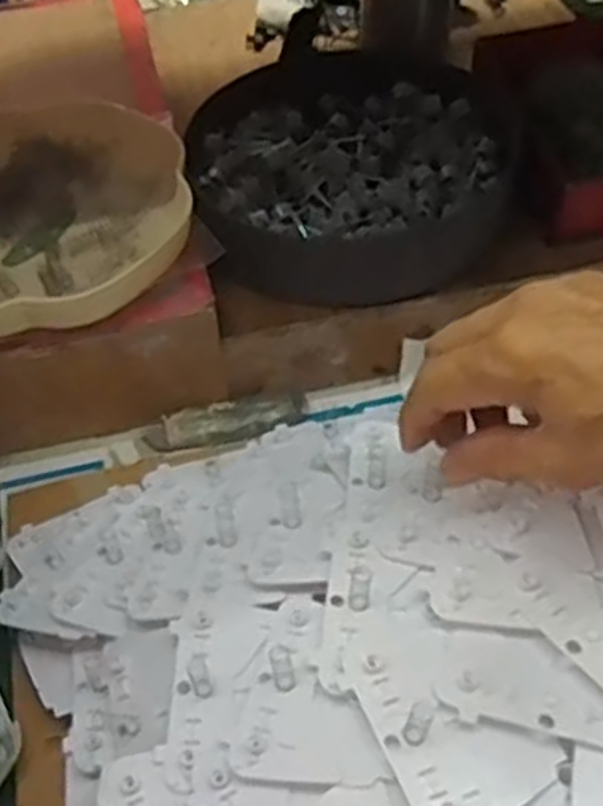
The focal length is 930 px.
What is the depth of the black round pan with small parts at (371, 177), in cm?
63.7
